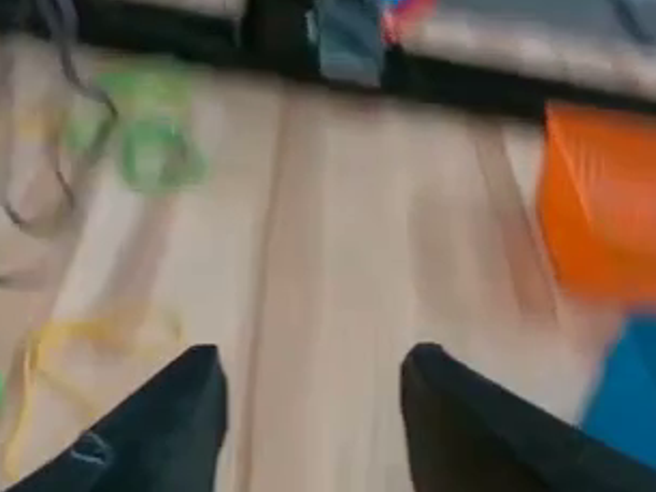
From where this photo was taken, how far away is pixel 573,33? I'd estimate 3006 mm.
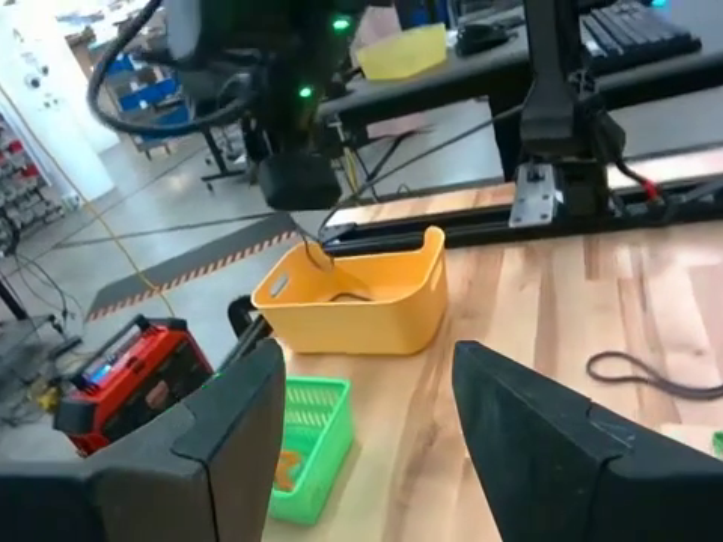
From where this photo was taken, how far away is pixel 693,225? I'd estimate 546 mm.
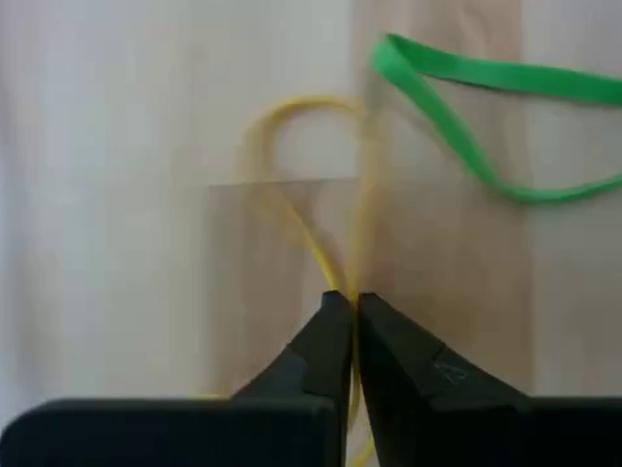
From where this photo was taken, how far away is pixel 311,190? I'd estimate 111 mm.
